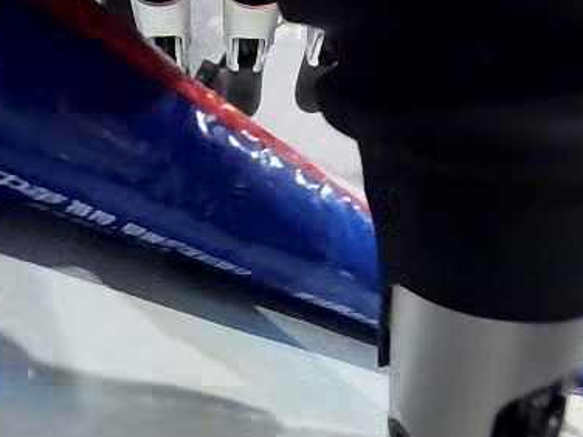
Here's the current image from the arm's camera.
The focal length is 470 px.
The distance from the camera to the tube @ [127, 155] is 8.7 centimeters.
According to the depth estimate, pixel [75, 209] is 9.5 centimeters from the camera.
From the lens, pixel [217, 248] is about 11.1 centimeters away.
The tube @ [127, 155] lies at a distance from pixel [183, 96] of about 1.8 centimeters.
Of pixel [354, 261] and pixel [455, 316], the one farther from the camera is pixel [354, 261].
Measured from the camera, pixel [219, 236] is 10.7 centimeters away.
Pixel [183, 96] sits 9.6 centimeters from the camera.
